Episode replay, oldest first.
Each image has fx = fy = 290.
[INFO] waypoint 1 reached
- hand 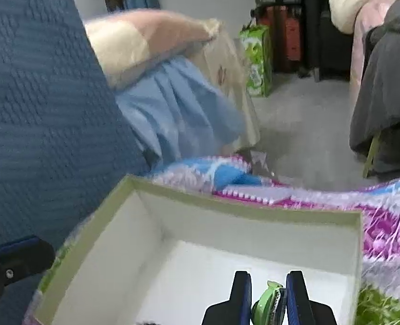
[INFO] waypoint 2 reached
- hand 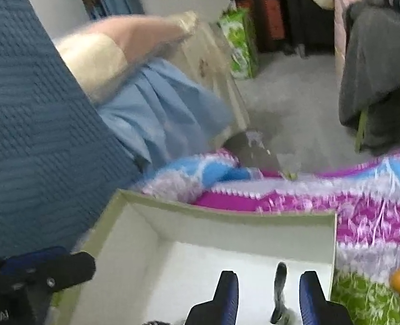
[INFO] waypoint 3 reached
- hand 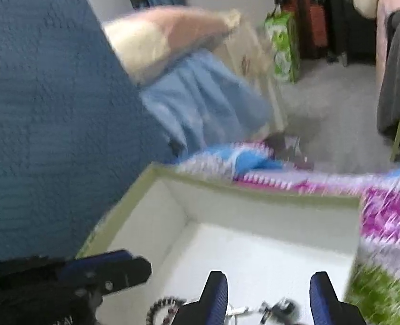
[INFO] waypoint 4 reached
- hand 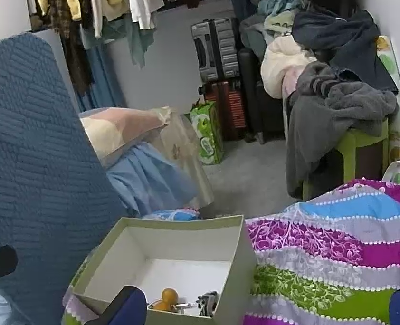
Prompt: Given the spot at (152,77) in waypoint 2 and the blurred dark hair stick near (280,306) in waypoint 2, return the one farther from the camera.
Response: The spot at (152,77) in waypoint 2.

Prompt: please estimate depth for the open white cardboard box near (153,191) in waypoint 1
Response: 30.6cm.

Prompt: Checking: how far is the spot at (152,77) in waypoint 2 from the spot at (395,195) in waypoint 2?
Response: 47.1cm.

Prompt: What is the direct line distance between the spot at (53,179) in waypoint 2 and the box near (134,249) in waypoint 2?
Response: 14.2cm.

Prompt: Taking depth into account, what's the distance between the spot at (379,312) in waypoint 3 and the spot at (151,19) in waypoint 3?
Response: 57.1cm.

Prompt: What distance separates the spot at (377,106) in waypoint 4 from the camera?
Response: 73.2cm.

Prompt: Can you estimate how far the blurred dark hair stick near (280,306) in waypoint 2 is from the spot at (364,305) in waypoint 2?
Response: 8.6cm.

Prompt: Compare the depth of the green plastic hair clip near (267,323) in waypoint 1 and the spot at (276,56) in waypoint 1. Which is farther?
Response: The spot at (276,56) in waypoint 1.

